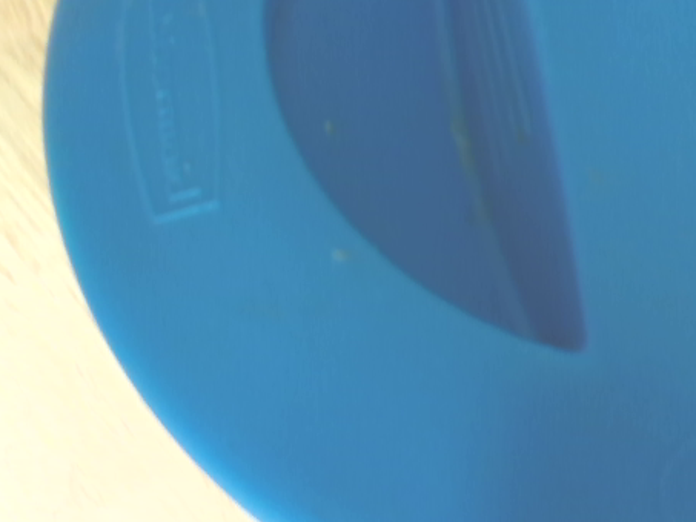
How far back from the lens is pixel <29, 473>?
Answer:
442 millimeters
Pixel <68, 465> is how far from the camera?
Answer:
446 millimeters
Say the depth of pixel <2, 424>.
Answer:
422 millimeters
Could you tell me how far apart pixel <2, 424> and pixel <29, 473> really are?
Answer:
34 millimeters
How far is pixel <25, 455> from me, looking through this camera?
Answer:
436 millimeters
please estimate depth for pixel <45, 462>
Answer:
441 millimeters
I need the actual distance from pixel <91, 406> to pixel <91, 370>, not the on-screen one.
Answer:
21 millimeters
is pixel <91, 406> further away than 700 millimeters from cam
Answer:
No
